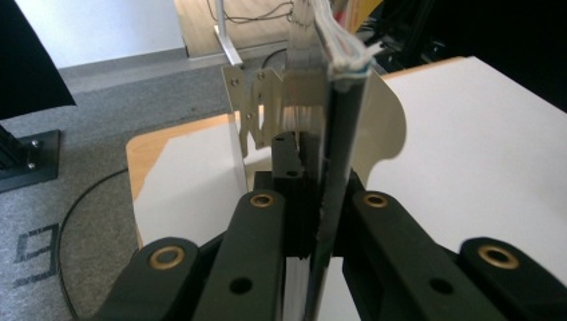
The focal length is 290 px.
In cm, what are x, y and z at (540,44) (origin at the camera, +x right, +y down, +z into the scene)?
(113.0, -51.0, 126.7)

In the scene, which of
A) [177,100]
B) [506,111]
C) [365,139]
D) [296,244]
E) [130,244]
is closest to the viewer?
[296,244]

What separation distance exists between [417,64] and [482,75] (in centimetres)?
138.3

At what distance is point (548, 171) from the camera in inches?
18.28

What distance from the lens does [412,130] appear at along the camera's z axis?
512mm

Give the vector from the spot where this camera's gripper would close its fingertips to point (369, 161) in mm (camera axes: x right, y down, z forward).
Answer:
(99, -1, 256)

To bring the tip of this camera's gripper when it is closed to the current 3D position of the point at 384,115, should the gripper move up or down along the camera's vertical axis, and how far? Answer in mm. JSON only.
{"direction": "up", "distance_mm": 51}

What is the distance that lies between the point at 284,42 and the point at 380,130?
1.847 meters

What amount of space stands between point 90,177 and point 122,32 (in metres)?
0.829

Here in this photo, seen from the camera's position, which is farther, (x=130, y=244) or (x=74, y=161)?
(x=74, y=161)

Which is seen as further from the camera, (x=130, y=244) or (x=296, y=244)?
(x=130, y=244)

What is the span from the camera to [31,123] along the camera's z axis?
1.380m

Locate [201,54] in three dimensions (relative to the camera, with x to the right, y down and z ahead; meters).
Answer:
(-0.523, -0.677, 1.838)

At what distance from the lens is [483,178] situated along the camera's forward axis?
448 millimetres

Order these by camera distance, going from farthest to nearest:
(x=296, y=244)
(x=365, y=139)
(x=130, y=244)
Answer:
1. (x=130, y=244)
2. (x=365, y=139)
3. (x=296, y=244)

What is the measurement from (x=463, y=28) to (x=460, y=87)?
1.325 metres

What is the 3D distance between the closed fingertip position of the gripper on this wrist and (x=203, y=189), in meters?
0.334

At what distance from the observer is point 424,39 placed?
68.26 inches

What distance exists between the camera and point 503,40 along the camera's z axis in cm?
141.4

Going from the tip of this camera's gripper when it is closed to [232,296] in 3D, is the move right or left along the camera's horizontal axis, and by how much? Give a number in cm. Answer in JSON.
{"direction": "left", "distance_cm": 1.9}

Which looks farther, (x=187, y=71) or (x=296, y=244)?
(x=187, y=71)

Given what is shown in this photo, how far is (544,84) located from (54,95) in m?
2.084

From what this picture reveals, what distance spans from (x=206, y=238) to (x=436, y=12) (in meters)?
1.880

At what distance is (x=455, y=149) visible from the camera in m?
0.487

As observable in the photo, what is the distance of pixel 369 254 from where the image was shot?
6.7cm

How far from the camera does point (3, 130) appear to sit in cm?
109.4

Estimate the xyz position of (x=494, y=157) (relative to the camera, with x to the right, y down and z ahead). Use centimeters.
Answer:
(34.9, -0.6, 47.8)
